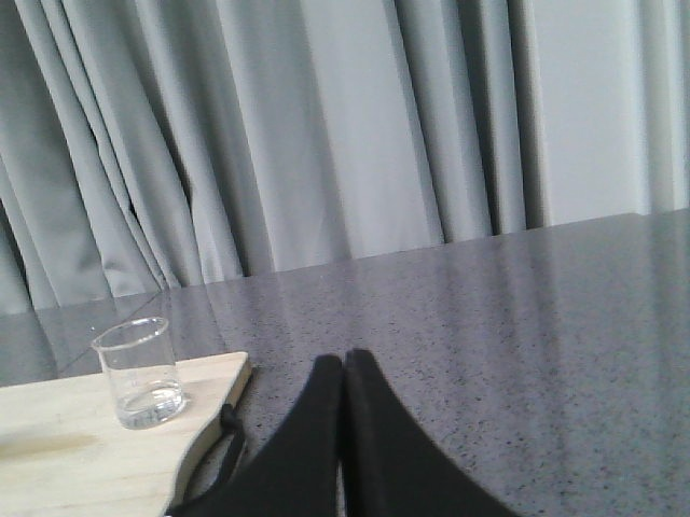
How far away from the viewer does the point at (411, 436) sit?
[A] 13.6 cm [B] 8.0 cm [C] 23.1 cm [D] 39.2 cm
[B]

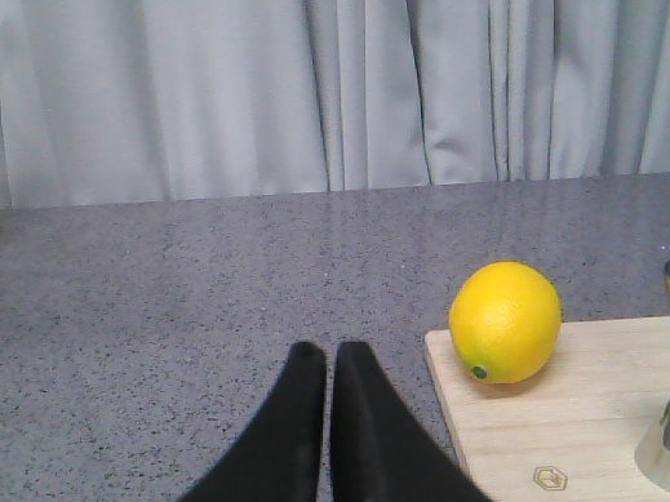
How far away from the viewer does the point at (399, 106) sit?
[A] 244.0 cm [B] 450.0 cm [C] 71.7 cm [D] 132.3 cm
[C]

